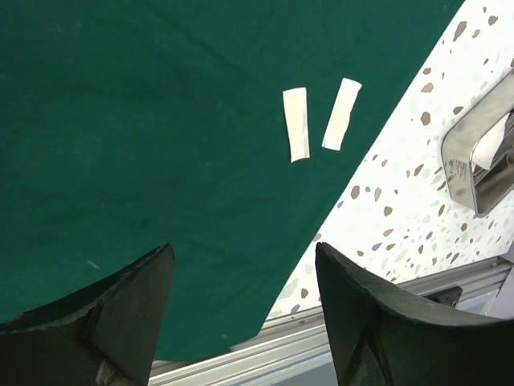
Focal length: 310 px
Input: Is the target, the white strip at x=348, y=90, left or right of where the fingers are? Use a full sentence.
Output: Aligning the TCP with the white strip at x=348, y=90 requires a shift to the right.
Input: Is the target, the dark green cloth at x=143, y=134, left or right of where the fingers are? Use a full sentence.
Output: Aligning the TCP with the dark green cloth at x=143, y=134 requires a shift to the left.
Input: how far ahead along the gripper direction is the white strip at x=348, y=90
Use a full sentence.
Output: To be level with the white strip at x=348, y=90, the gripper must still advance 20.4 centimeters.
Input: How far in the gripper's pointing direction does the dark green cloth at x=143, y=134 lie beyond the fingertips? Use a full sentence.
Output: For the fingertips to be even with the dark green cloth at x=143, y=134, the arm must advance 11.6 centimeters.
